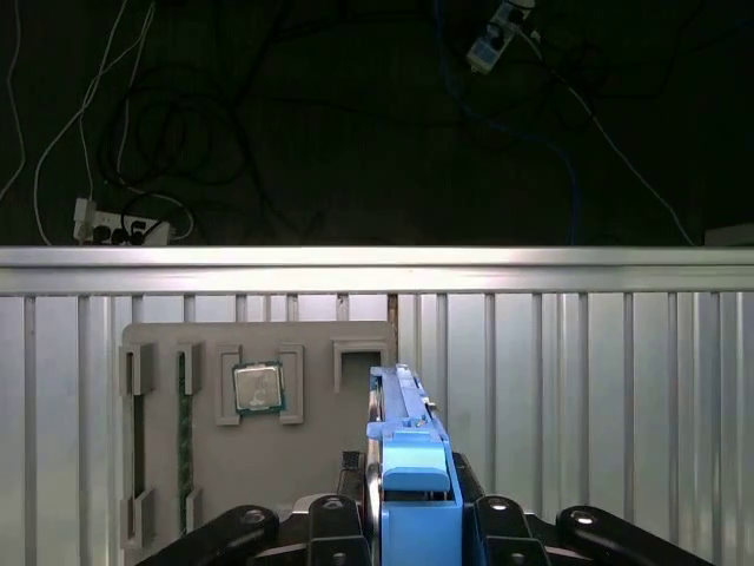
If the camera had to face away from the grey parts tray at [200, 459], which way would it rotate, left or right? right
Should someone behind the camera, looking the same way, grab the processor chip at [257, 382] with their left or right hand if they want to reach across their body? right
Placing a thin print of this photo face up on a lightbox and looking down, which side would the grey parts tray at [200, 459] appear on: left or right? left
